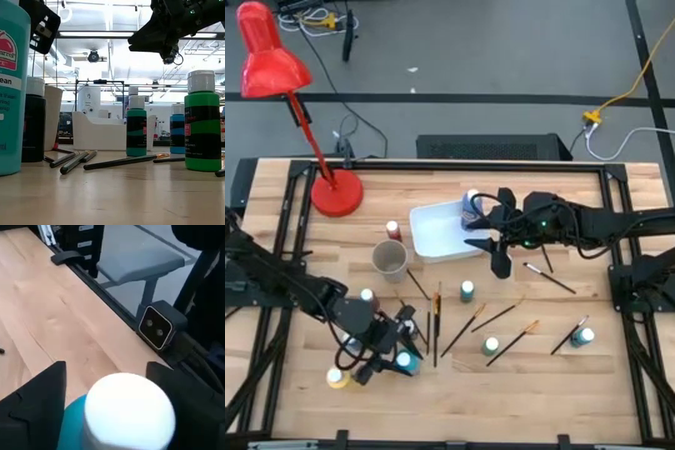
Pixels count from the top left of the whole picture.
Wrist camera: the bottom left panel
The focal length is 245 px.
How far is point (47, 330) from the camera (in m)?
0.326
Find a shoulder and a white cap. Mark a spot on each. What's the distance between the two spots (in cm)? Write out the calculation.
Shoulder: pixel (69, 419), depth ~ 9.6 cm
White cap: pixel (128, 413), depth ~ 6.8 cm
Gap in the image plane ~ 2.2 cm
Depth gap = 9.6 - 6.8 = 2.8 cm
Distance = sqrt(gap in the image plane**2 + depth gap**2) = sqrt(2.2**2 + 2.8**2) = 3.6 cm
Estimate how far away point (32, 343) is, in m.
0.307
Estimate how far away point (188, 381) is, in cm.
8.2
